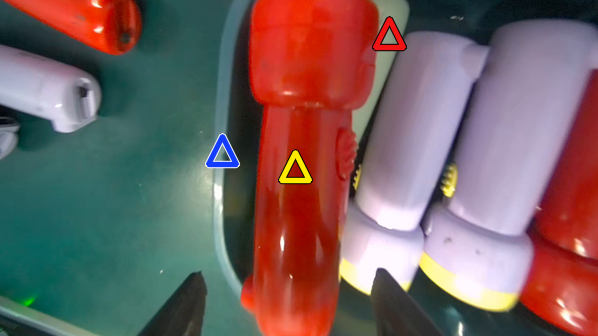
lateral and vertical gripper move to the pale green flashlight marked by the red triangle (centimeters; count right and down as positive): (4.7, -7.9)
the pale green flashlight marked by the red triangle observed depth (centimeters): 11.2
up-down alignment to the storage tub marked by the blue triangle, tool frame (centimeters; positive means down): -4.0
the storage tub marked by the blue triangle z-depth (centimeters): 10.5
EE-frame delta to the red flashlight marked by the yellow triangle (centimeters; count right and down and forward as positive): (0.5, -4.5, 0.9)
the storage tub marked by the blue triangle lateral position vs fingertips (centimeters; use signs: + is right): -2.4
